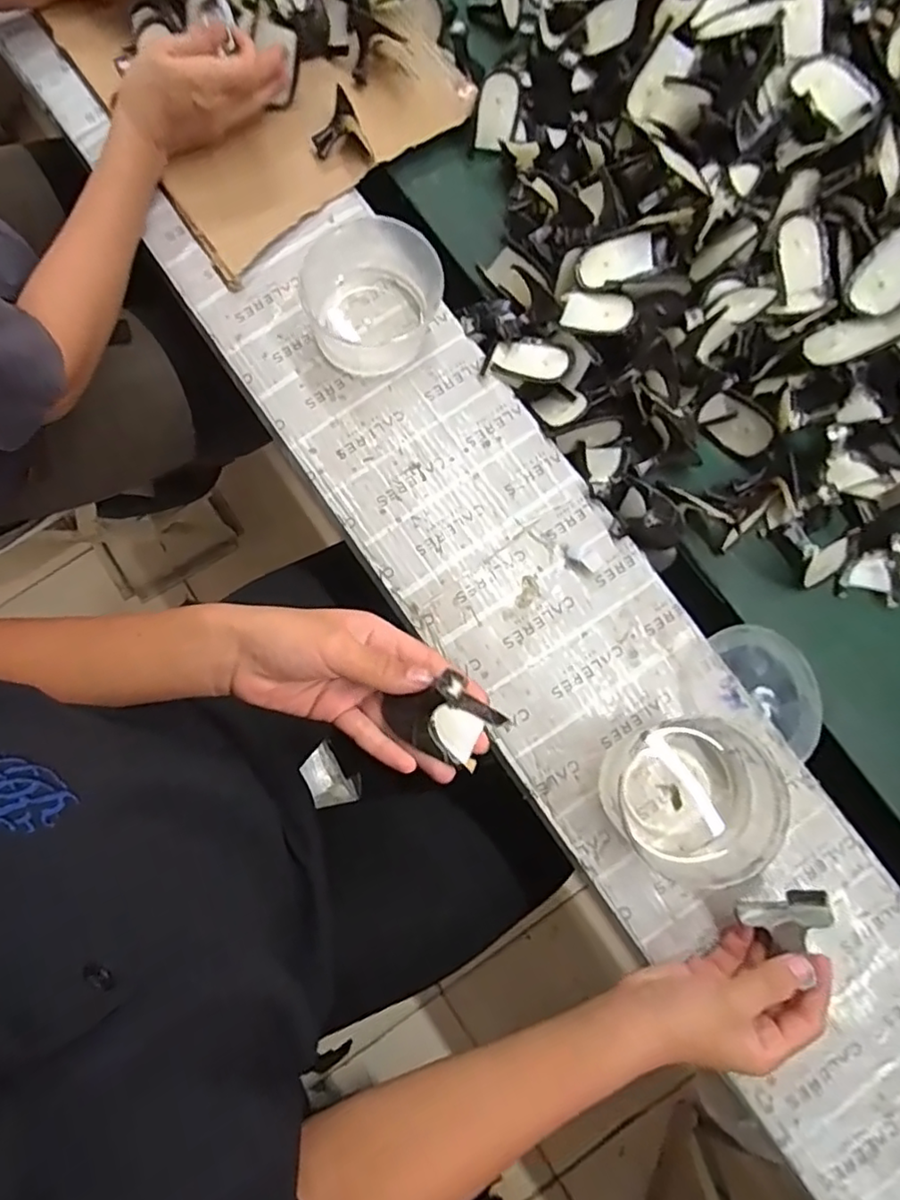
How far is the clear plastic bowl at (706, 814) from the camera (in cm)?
46.4
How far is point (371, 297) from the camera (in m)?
0.501
